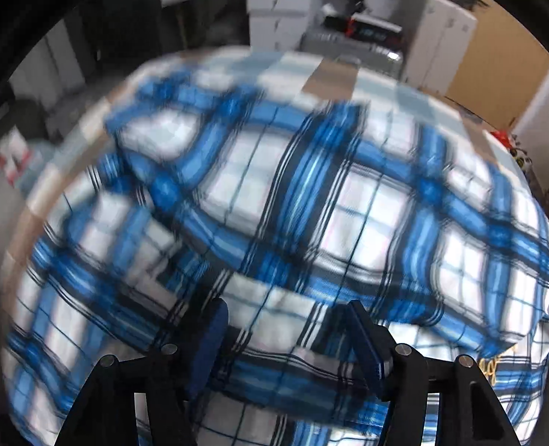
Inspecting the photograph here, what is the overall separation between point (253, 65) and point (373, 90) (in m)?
0.15

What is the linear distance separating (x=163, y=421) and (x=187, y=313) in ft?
0.22

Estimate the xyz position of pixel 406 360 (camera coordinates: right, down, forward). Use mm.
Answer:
(42, 43, 54)

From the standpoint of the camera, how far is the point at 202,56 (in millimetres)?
277

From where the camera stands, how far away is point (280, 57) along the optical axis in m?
0.26

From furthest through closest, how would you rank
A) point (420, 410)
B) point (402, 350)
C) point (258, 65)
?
1. point (258, 65)
2. point (402, 350)
3. point (420, 410)

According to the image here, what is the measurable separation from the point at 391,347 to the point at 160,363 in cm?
8.3

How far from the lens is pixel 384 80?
10.02 inches

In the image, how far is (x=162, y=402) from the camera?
4.6 cm

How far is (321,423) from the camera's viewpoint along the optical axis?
0.243 ft

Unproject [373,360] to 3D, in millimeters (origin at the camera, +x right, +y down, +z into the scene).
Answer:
(33, 45, 61)

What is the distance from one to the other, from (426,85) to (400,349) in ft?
4.40

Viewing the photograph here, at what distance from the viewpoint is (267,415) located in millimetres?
79

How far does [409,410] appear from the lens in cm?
3.5

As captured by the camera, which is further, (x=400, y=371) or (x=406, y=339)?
(x=406, y=339)

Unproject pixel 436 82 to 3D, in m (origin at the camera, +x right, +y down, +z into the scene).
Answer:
(0.822, -0.772, 0.806)

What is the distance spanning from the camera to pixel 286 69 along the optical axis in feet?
0.79

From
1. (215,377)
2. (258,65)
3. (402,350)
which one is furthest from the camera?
(258,65)

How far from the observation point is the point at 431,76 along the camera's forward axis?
794mm

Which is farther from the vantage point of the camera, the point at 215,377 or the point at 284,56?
the point at 284,56

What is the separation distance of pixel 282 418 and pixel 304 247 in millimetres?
89

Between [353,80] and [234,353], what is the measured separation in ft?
1.02

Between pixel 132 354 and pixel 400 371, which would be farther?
pixel 132 354
